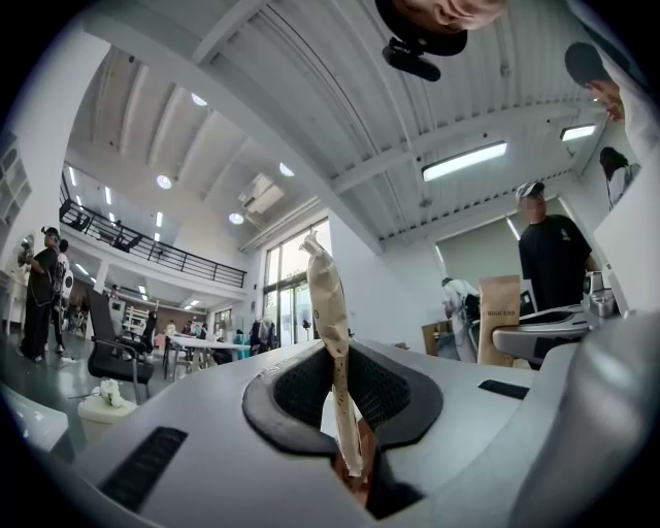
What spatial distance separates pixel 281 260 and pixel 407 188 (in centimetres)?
489.2

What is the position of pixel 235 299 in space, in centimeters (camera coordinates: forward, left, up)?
(563.4, 397.6, -147.6)

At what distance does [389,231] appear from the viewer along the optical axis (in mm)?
3090

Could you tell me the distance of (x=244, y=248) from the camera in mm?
6171

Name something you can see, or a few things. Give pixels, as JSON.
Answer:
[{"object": "wrapper", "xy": [327, 299]}]

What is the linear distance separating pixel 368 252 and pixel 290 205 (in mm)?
3912

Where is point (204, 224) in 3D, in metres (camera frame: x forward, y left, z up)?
(5.085, 5.142, 1.557)

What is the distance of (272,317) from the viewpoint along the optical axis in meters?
4.955

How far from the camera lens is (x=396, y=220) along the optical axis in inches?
108.52

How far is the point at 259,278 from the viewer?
5567 mm

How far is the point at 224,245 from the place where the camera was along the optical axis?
568.1cm

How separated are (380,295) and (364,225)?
1.483 metres

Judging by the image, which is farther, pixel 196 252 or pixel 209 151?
pixel 196 252

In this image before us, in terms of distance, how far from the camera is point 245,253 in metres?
6.476

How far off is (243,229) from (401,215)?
6.734 metres

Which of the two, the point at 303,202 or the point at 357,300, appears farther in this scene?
the point at 303,202

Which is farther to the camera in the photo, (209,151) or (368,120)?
(209,151)

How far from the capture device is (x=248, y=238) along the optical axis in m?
6.708
